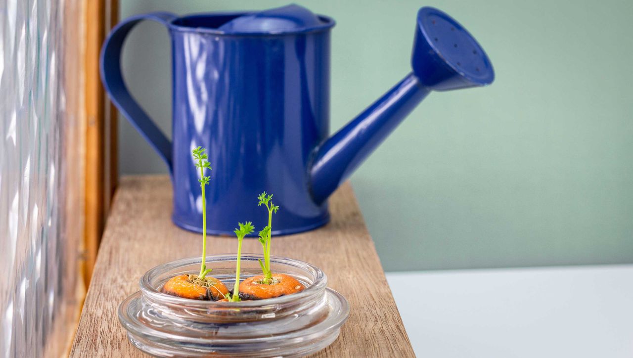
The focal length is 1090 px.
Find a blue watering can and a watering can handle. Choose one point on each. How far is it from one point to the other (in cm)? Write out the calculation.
Blue watering can: pixel (275, 109), depth ≈ 66.3 cm
Watering can handle: pixel (121, 90), depth ≈ 71.1 cm
Offset in the image plane ≈ 10.2 cm
Depth offset = 71.1 − 66.3 = 4.8 cm
Straight-line distance = √(offset in the image plane² + depth offset²) = √(10.2² + 4.8²) = 11.3 cm
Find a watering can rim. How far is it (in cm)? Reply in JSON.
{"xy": [244, 34], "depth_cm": 64.5}
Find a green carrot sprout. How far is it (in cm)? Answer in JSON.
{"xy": [203, 182], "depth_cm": 51.6}
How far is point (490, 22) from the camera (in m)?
0.82
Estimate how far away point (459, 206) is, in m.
0.85
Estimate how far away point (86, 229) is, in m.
0.75
